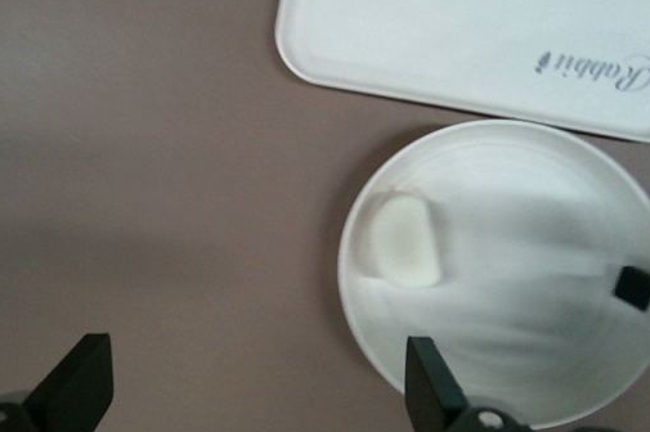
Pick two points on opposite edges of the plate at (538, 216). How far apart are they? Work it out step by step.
Physical span ≈ 21.2 cm
Opposite edges: (344, 224), (611, 295)
Span in the image = sqrt((611 - 344)^2 + (295 - 224)^2) = 276 px
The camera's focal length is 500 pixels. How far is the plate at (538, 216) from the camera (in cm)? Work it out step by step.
Distance from the camera = focal length * physical span / span in the image = 500 * 21.2 / 276 = 38.4 cm
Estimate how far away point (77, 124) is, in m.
0.364
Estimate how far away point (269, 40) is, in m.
0.359
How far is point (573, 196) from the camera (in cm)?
36.4
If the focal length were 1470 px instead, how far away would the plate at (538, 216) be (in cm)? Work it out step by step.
Distance from the camera = focal length * physical span / span in the image = 1470 * 21.2 / 276 = 112.9 cm
